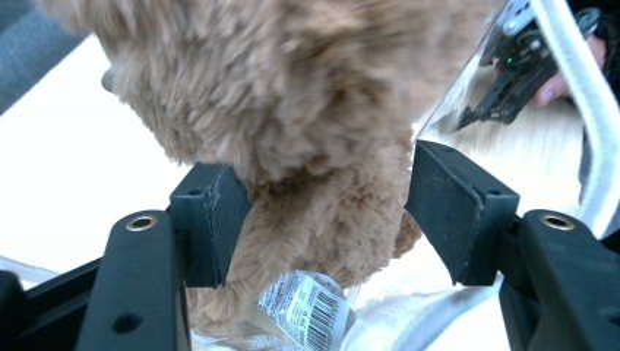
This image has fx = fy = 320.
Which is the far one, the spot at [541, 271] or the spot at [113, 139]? The spot at [113, 139].
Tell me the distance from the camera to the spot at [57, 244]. 287mm.
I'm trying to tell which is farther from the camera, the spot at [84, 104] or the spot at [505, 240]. The spot at [84, 104].
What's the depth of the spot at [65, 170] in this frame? 321mm.
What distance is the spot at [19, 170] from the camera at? 320mm.
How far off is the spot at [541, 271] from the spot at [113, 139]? 383mm.
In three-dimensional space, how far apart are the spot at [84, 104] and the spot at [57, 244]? 164mm.
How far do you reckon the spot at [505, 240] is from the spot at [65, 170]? 386mm.
